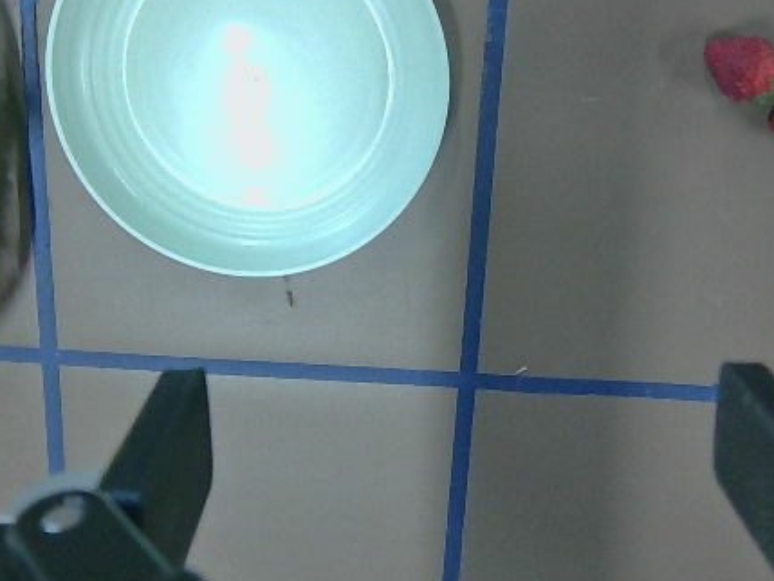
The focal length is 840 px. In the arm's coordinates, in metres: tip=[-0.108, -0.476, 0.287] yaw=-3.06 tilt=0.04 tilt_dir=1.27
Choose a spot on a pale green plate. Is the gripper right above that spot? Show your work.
Pale green plate: pixel (249, 69)
Where the gripper would land: (443, 128)
Gap right in the picture ≈ -0.098 m
Gap up in the picture ≈ 0.029 m
Picture right, in the arm's axes = (cos(yaw), sin(yaw)) = (cos(-3.06), sin(-3.06)) = (-0.997, -0.082)
Picture up, in the arm's axes = (-sin(yaw), cos(yaw)) = (0.082, -0.997)
Move = gap right · picture right + gap up · picture up = -0.098 · (-0.997, -0.082) + 0.029 · (0.082, -0.997) = (0.100, -0.021) m
Target = tip + move = (-0.108, -0.476) + (0.100, -0.021) = (-0.008, -0.497) m
Distance to move = √(0.100² + (-0.021)²) = 0.102 m
Lined up (within 0.02 m)? 0.102 ≥ 0.02, so no
